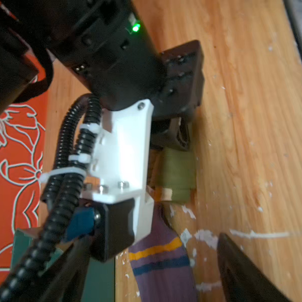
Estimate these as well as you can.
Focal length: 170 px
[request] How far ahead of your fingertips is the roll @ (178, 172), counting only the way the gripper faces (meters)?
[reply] 0.087 meters
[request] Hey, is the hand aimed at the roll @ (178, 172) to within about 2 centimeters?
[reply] nope
